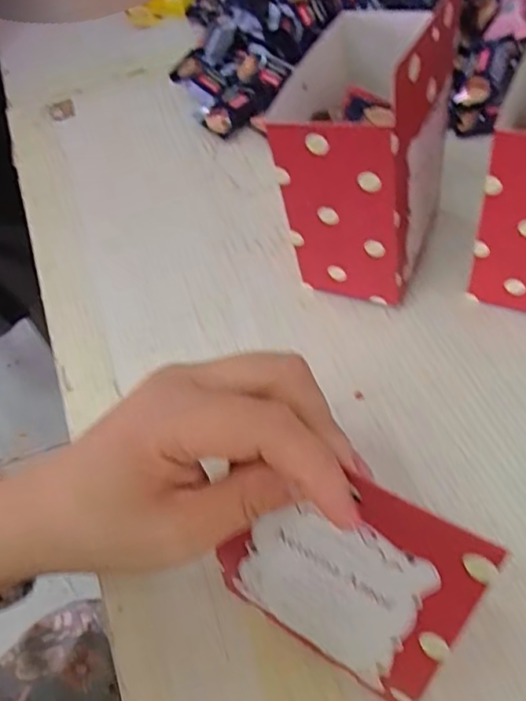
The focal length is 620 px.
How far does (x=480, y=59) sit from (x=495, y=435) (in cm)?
27.7

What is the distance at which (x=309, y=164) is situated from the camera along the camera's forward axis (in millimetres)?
303

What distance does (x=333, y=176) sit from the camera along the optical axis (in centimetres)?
30.6

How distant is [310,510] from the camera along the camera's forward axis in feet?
0.716

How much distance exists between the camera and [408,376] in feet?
1.136

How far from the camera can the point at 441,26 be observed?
288mm

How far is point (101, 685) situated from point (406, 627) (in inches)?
11.78

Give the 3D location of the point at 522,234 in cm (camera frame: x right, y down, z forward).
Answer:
(13.2, -5.9, 31.6)

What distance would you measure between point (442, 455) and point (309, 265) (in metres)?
0.132

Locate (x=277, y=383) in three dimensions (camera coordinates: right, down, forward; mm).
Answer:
(5, 11, 205)

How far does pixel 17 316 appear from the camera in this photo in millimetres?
918

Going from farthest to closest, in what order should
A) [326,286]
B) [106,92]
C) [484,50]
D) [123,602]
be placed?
[106,92] > [484,50] > [326,286] > [123,602]

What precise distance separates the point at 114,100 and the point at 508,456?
1.341 feet

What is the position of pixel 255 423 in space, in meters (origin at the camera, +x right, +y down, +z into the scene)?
(-0.002, 0.022, 0.189)

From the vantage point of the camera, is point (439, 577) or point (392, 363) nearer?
point (439, 577)

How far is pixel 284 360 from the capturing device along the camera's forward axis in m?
0.208

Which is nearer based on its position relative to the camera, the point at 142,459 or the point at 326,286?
the point at 142,459

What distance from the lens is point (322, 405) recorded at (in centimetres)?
21.0

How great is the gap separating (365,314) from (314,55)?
0.475 ft

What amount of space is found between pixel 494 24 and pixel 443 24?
210 mm

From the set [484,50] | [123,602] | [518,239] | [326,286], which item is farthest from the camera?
[484,50]

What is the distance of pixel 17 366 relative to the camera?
4.116ft

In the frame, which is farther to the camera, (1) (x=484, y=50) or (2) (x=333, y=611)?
(1) (x=484, y=50)
